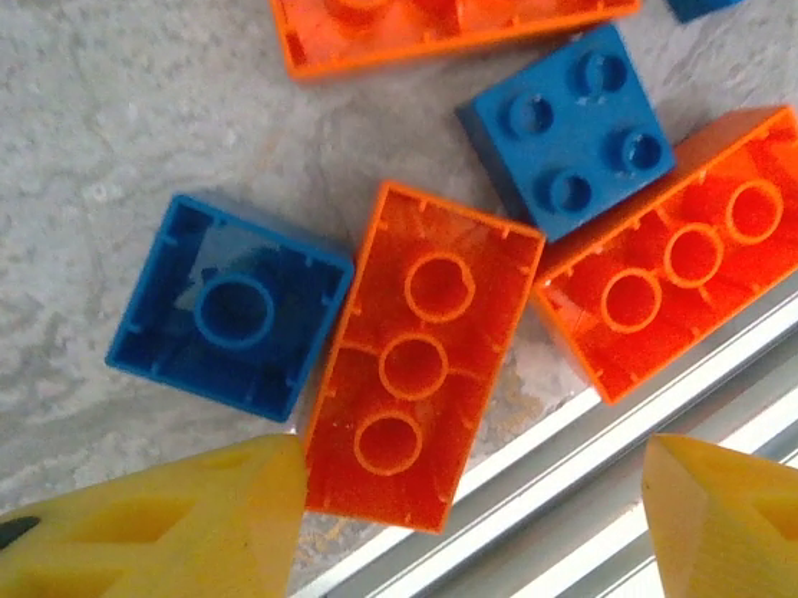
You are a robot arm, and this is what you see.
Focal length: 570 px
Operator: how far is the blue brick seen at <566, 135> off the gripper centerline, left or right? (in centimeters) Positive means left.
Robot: -1.7
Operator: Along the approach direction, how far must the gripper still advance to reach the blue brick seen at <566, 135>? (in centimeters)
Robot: 3.9
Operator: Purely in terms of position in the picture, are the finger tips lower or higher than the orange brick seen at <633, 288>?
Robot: lower
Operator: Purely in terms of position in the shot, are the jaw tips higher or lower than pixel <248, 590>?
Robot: higher
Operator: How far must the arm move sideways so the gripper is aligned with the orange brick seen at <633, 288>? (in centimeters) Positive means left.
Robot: -3.3
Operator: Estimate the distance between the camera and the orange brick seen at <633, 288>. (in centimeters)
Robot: 11.8
